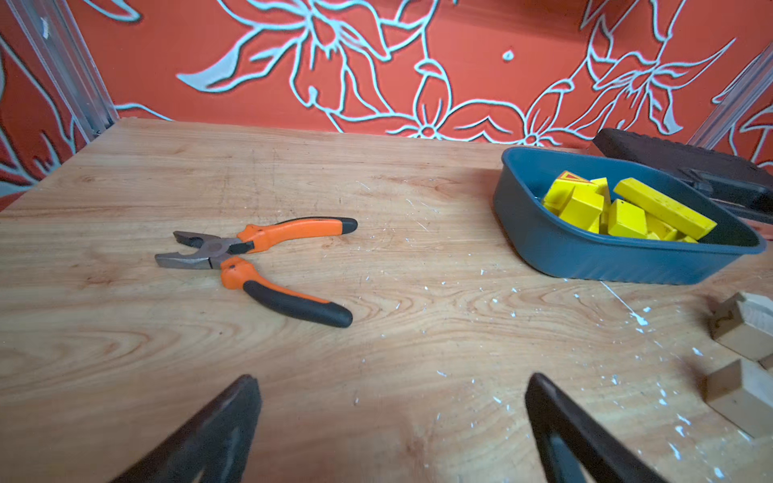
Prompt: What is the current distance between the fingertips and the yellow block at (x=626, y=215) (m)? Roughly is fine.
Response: Approximately 0.34 m.

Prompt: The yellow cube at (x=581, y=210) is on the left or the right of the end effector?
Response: Right.

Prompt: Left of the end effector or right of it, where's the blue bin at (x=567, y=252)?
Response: Right.

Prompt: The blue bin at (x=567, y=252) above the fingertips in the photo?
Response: Yep.

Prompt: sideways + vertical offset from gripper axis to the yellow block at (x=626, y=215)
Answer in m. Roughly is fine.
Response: Right 0.26 m / down 0.03 m.

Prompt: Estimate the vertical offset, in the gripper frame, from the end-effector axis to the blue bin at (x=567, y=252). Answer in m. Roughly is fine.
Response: Down 0.04 m.

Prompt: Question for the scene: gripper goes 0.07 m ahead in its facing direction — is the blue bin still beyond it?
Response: Yep.

